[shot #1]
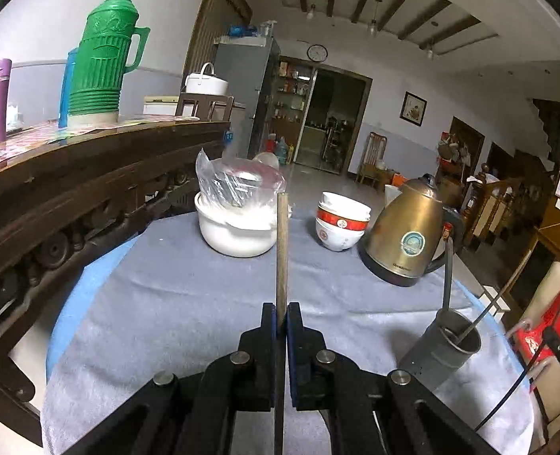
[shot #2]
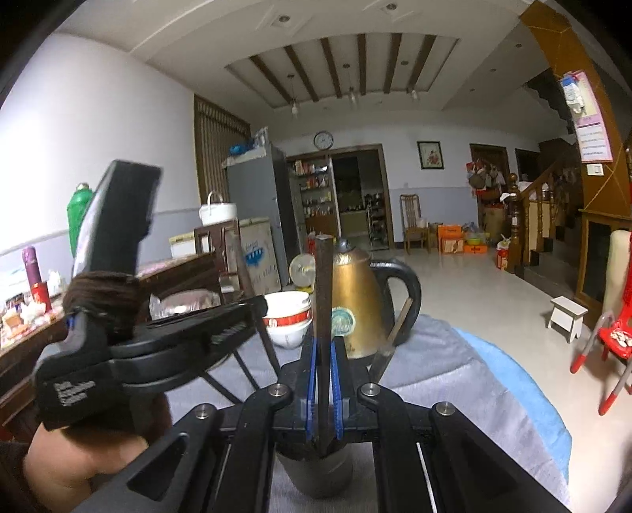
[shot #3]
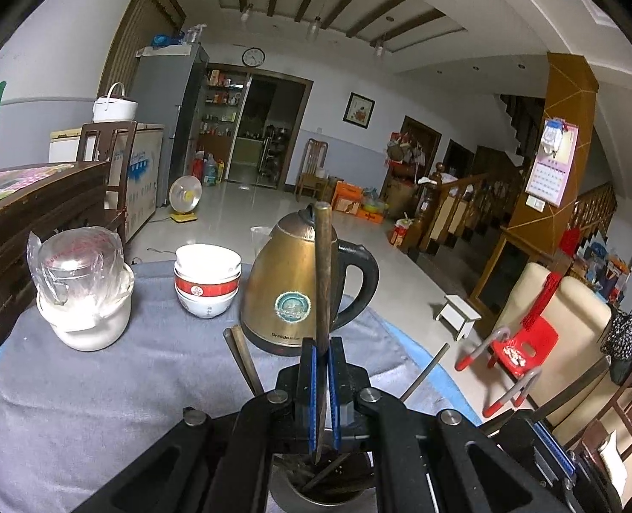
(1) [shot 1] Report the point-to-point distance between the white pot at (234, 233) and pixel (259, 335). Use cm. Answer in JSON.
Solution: {"answer_cm": 31}
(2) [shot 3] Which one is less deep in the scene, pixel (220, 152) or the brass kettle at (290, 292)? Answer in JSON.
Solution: {"answer": "brass kettle at (290, 292)"}
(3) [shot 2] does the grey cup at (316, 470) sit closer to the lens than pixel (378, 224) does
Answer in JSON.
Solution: {"answer": true}
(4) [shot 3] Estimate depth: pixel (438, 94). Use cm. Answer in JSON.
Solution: {"answer_cm": 406}
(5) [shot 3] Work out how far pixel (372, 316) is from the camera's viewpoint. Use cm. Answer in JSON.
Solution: {"answer_cm": 58}
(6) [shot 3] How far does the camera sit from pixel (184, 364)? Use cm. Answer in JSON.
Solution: {"answer_cm": 33}
